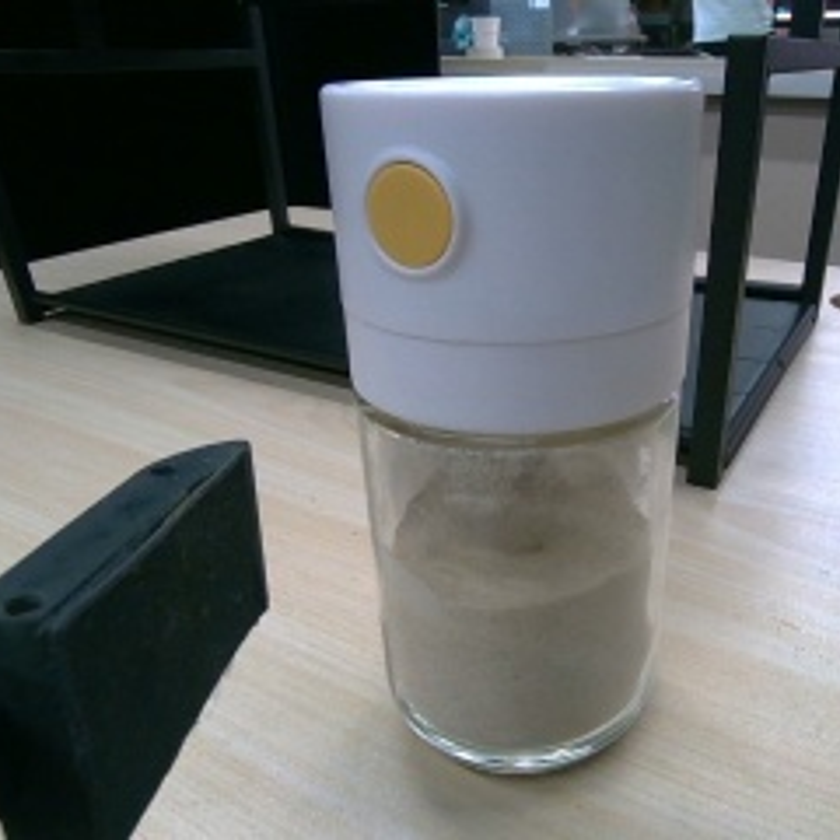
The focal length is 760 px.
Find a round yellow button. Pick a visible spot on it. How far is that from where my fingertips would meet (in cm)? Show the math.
Where the fingertips would meet: pixel (586, 479), depth ≈ 11.2 cm
Round yellow button: pixel (407, 194), depth ≈ 10.0 cm
Ahead = object depth - fingertip depth = 10.0 - 11.2 = -1.2 cm
Right of the fingertips ≈ -2.4 cm
Down from the fingertips ≈ -3.8 cm
Straight-line distance = √(ahead² + right² + down²) = √((-1.2)² + (-2.4)² + (-3.8)²) = 4.7 cm
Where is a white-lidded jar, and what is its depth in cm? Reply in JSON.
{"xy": [509, 180], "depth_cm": 9.6}
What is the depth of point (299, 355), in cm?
34.2
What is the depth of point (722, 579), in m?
0.214
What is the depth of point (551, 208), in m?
0.098
